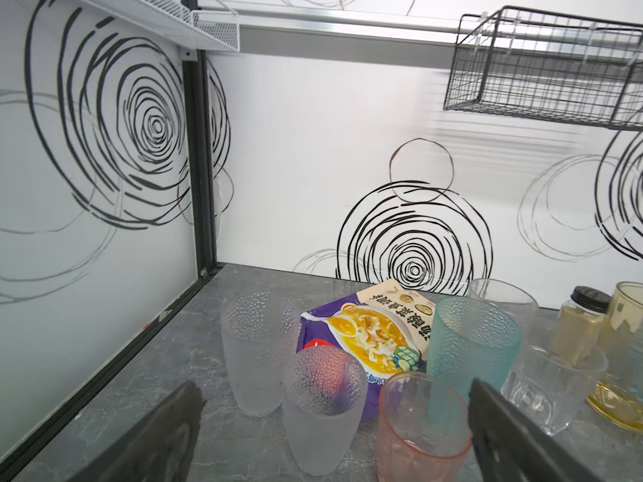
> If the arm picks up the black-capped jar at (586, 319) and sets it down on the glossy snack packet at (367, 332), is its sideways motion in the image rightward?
no
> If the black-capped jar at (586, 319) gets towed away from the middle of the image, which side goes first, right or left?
right
